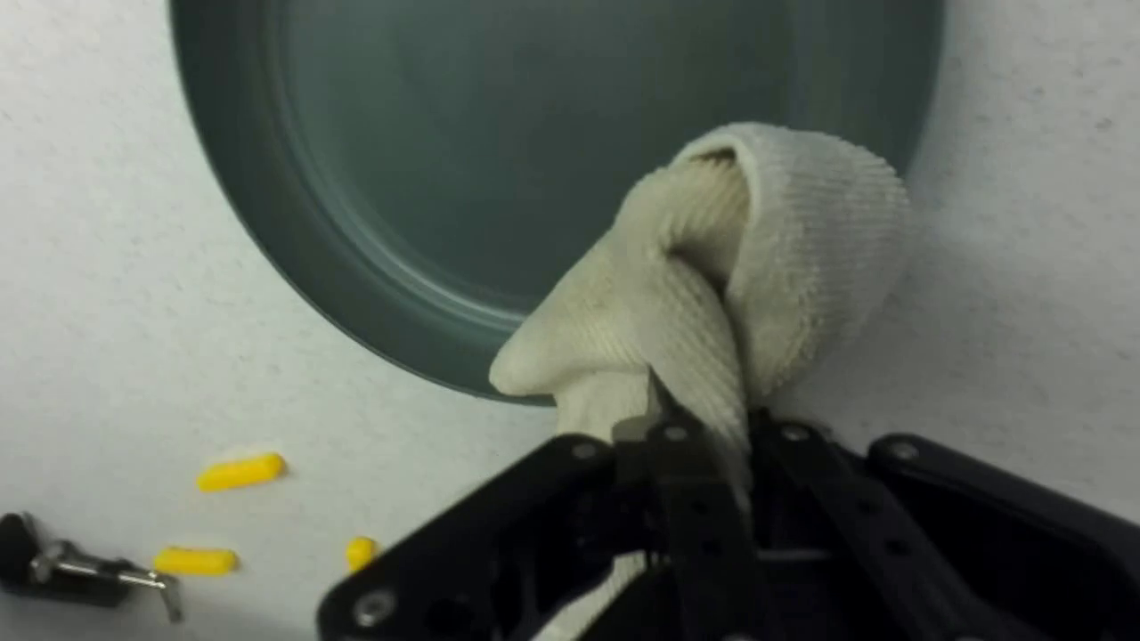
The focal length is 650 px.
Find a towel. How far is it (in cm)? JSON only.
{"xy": [815, 259], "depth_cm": 13.7}
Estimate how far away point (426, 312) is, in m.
0.287
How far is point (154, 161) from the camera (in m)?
0.294
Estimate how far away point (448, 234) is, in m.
0.273
